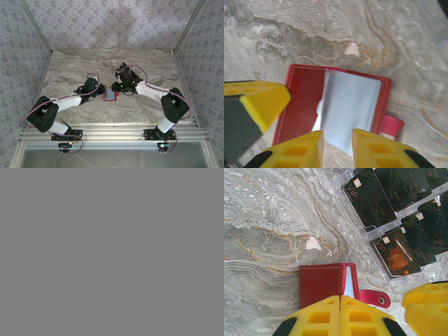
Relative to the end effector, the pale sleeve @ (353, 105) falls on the right.
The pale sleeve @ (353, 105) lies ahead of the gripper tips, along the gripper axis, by 7.6 cm.
